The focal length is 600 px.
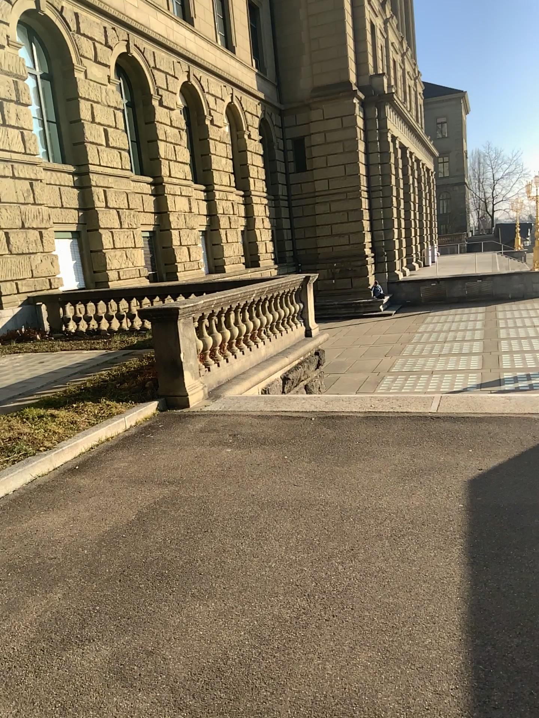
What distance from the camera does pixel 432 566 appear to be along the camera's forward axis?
9.07 ft

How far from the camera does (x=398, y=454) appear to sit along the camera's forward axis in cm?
427

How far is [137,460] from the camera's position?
4824 millimetres

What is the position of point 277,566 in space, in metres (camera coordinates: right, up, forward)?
(0.05, -1.05, 2.90)

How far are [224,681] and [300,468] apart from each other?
7.03 ft

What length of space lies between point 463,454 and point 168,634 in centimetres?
248

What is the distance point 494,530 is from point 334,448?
1635 mm

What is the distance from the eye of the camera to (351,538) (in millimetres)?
3115

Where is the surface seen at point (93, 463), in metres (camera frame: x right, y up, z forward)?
(-1.45, -0.92, 4.93)

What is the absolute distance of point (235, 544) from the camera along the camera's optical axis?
3.17 metres

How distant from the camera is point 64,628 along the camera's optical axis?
99.8 inches

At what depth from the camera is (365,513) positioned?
3400 mm

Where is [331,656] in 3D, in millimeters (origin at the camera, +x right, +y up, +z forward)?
(235, -1141, 2227)

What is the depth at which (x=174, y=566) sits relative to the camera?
298cm

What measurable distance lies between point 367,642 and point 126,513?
6.23 feet

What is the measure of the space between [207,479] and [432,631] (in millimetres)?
2139

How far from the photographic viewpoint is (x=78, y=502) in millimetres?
3963
